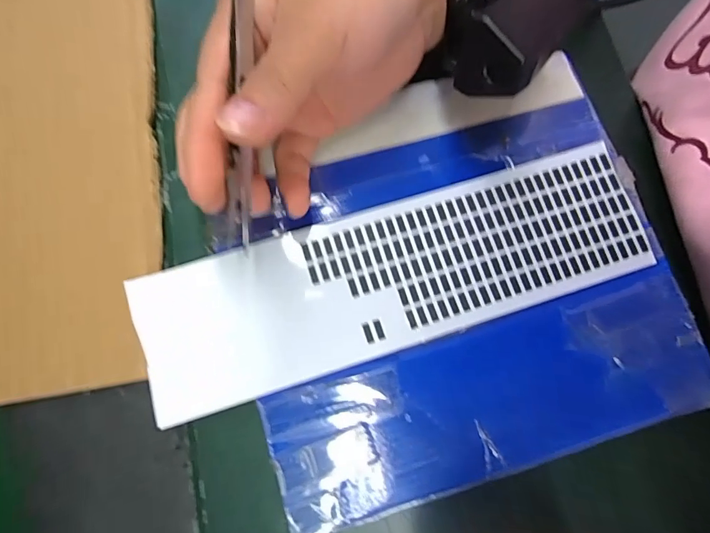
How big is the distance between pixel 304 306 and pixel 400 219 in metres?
0.061

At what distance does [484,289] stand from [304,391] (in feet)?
0.305

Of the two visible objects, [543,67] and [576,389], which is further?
[543,67]

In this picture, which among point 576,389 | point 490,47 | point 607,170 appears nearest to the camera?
point 490,47

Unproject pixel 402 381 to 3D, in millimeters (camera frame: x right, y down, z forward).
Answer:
(21, 51, 197)

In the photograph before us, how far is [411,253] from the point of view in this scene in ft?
0.678

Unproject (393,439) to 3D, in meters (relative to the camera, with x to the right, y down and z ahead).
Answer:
(0.016, 0.074, 0.189)

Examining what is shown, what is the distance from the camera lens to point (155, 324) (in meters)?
0.193

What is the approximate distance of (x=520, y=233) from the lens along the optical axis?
21.1 centimetres

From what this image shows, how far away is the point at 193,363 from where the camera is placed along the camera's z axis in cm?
18.9

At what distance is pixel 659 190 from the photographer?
8.75 inches

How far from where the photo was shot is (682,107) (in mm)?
213

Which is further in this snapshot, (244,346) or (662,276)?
(662,276)

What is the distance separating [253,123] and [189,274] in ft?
0.273

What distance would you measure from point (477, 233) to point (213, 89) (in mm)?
129

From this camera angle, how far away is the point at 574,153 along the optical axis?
0.724 feet

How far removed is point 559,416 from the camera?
0.644 ft

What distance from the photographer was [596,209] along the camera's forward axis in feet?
0.706

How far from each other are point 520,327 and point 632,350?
0.174 ft

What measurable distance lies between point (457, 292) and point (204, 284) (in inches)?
4.49

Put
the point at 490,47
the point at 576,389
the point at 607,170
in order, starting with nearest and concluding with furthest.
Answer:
1. the point at 490,47
2. the point at 576,389
3. the point at 607,170

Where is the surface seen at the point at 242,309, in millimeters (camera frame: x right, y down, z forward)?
(-50, 19, 195)

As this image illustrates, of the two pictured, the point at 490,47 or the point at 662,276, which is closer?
the point at 490,47
